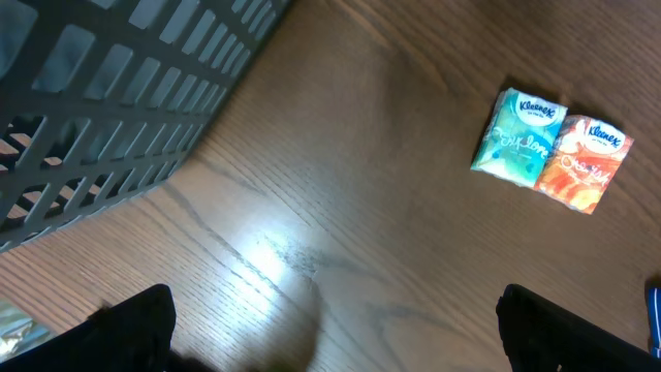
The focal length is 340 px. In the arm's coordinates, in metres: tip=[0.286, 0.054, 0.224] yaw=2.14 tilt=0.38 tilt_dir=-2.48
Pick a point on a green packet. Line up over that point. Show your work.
Green packet: at (514, 151)
Where the gripper would land: (341, 202)
Offset right in the image ≈ 0.147 m
Offset up in the image ≈ 0.050 m
Image right, in the arm's axes = (cos(yaw), sin(yaw)) = (cos(2.14), sin(2.14)) = (-0.539, 0.842)
Image up, in the arm's axes = (-sin(yaw), cos(yaw)) = (-0.842, -0.539)
Move = offset right × image right + offset up × image up = 0.147 × (-0.539, 0.842) + 0.050 × (-0.842, -0.539) = (-0.121, 0.097) m
New position = tip + move = (0.286, 0.054) + (-0.121, 0.097) = (0.165, 0.151) m
Distance to move = √((-0.121)² + 0.097²) = 0.155 m
Lined up before moving (within 0.02 m)? 0.155 ≥ 0.02, so no
